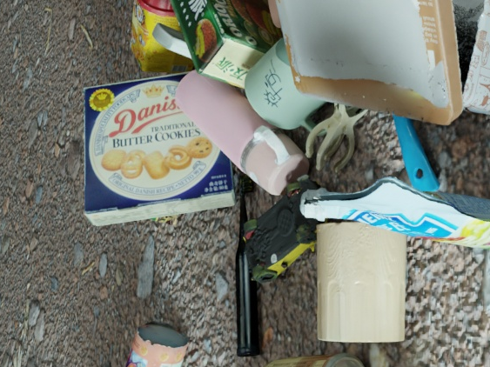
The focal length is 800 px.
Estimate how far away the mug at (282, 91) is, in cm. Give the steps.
Edge pixels: (261, 58), (311, 129)
Physical size across the line of sight: about 9.4 cm
Apparent size = sqrt((311 - 261)^2 + (129 - 58)^2) = 87 px
Distance from the camera = focal length * physical size / apparent size = 800 * 9.4 / 87 = 86.4 cm
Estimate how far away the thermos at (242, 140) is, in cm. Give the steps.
Edge pixels: (184, 76), (296, 180)
Physical size across the line of sight: about 17.6 cm
Apparent size = sqrt((296 - 184)^2 + (180 - 76)^2) = 153 px
Distance from the camera = focal length * physical size / apparent size = 800 * 17.6 / 153 = 92.0 cm
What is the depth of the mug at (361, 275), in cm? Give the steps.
Edge pixels: (361, 223), (361, 343)
Physical size across the line of sight: about 11.3 cm
Apparent size = 343 - 223 = 120 px
Distance from the camera = focal length * physical size / apparent size = 800 * 11.3 / 120 = 75.3 cm
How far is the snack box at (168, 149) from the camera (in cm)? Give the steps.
Edge pixels: (84, 162), (231, 163)
Physical size across the line of sight: about 18.6 cm
Apparent size = sqrt((231 - 84)^2 + (163 - 162)^2) = 147 px
Distance from the camera = focal length * physical size / apparent size = 800 * 18.6 / 147 = 101.2 cm
